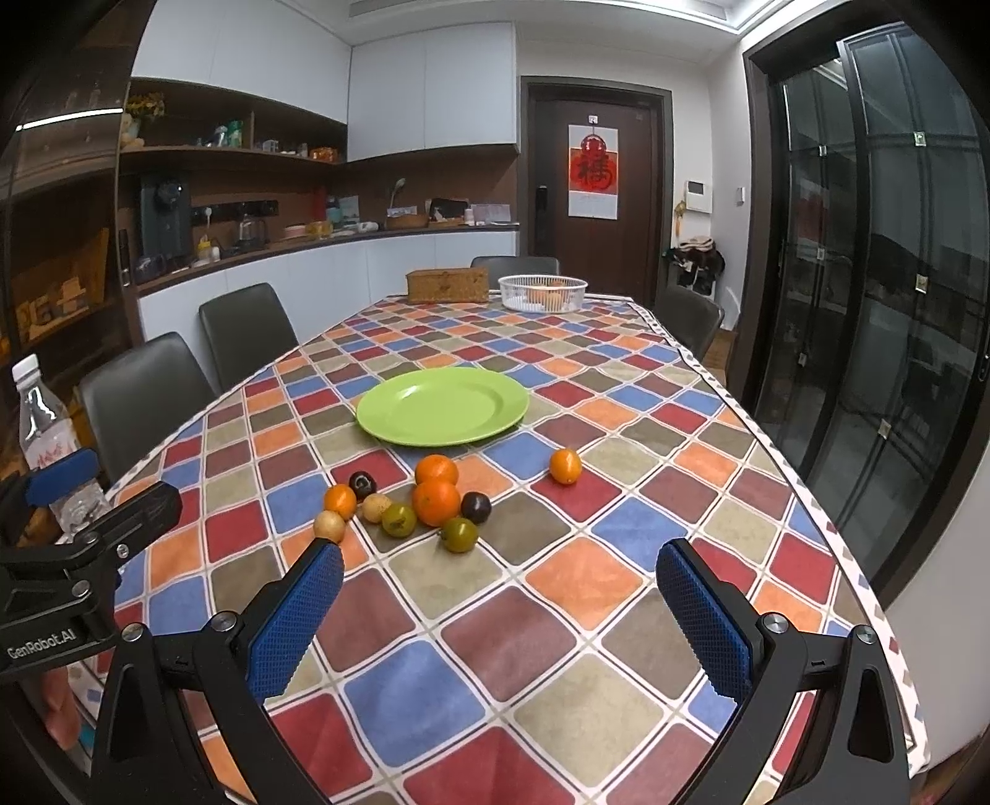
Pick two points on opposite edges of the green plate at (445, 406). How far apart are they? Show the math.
True span: about 22.2 cm
Opposite edges: (356, 417), (528, 396)
Apparent span = sqrt((528 - 356)^2 + (417 - 396)^2) = 173 px
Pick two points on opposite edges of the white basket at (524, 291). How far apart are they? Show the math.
True span: about 23.3 cm
Opposite edges: (501, 293), (584, 293)
Apparent span = 584 - 501 = 83 px
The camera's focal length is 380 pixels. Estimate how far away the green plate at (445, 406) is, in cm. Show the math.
Distance = focal length * true span / apparent span = 380 * 22.2 / 173 = 48.8 cm
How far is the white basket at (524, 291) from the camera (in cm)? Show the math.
Distance = focal length * true span / apparent span = 380 * 23.3 / 83 = 106.7 cm
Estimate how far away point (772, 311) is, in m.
1.588
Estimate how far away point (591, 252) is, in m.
2.372
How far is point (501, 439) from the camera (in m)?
0.438
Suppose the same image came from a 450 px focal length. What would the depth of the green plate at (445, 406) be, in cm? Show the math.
Distance = focal length * true span / apparent span = 450 * 22.2 / 173 = 57.7 cm
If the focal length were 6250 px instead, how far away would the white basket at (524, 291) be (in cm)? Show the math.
Distance = focal length * true span / apparent span = 6250 * 23.3 / 83 = 1754.5 cm
